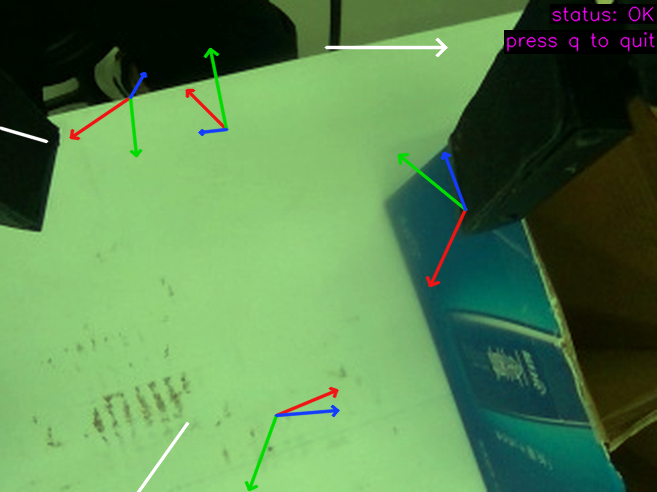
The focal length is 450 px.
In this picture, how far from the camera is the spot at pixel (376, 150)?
14.7 inches.
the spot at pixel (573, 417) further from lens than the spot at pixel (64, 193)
No.
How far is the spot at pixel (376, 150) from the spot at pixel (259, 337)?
7.0 inches.
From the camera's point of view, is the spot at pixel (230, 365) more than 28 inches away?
No.
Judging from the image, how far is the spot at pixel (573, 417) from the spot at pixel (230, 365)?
8.7 inches.
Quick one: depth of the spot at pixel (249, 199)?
13.9 inches.
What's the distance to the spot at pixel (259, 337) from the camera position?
13.2 inches.
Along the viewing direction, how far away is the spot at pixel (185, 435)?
12.5 inches.
